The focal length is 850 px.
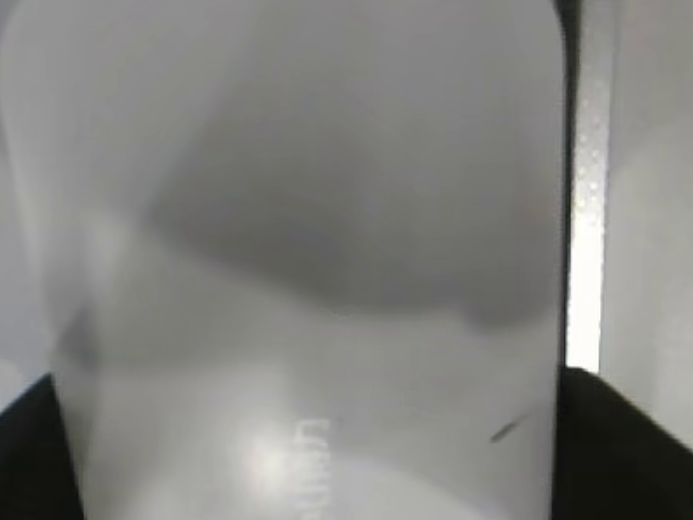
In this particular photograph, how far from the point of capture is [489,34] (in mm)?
89

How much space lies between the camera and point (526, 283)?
0.098 meters

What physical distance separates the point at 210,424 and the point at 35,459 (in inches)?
0.79

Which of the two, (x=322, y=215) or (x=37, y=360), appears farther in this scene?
(x=37, y=360)

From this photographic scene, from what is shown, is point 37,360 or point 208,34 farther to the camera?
point 37,360

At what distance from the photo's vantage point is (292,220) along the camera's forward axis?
9.4 centimetres

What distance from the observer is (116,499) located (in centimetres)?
10.9

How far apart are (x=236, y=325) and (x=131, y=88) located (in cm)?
2.9

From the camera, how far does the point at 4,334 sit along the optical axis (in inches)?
5.41

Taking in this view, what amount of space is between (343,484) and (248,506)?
0.49 inches

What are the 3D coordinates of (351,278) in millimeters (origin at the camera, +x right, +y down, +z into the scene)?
(1, 2, 96)

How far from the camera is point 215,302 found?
3.82 inches

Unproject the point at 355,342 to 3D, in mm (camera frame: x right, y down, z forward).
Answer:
(1, 10, 99)

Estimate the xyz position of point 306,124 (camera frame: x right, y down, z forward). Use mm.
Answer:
(-4, -14, 91)

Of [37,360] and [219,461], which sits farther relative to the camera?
[37,360]

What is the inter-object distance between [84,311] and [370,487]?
41mm

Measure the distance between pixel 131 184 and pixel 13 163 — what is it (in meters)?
0.013

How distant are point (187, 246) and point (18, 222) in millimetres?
47

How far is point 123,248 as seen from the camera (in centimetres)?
9.5

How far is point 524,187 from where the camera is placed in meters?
0.094

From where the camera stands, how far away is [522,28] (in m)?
0.089
